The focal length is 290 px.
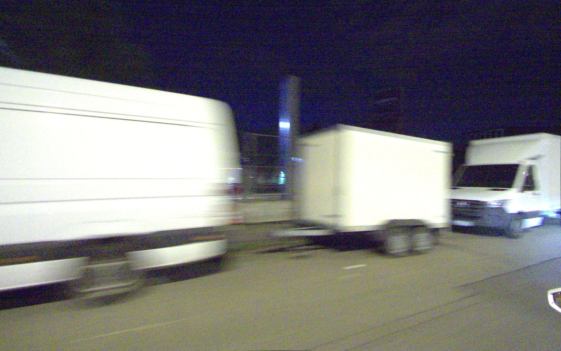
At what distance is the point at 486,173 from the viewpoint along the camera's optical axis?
988cm

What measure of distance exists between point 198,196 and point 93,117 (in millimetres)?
1505

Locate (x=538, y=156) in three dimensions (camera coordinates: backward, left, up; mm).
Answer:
(-8830, -7868, 618)

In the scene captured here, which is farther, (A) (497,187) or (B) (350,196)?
(A) (497,187)

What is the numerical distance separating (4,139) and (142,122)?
132 cm

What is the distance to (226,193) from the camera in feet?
13.5

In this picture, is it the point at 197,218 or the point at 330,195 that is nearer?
the point at 197,218

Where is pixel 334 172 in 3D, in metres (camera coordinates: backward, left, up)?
(-5.52, -1.00, 0.10)

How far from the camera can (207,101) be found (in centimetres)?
413

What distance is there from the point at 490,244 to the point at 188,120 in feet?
24.5

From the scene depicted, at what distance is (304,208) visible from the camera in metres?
6.41

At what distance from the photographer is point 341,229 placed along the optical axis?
17.3ft

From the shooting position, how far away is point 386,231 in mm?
5604

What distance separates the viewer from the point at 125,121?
353 centimetres

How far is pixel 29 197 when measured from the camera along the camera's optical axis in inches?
117

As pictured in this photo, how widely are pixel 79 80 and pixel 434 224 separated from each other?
704cm

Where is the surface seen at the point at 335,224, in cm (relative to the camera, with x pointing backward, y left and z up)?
(-539, -99, -85)

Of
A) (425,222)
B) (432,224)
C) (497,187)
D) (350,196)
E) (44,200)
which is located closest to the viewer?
(44,200)

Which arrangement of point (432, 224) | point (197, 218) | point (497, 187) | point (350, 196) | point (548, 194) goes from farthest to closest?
point (548, 194) → point (497, 187) → point (432, 224) → point (350, 196) → point (197, 218)

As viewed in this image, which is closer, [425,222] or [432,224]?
[425,222]

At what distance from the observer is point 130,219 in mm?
3455

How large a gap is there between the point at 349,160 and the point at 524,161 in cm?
677

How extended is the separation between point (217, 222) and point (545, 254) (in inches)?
277
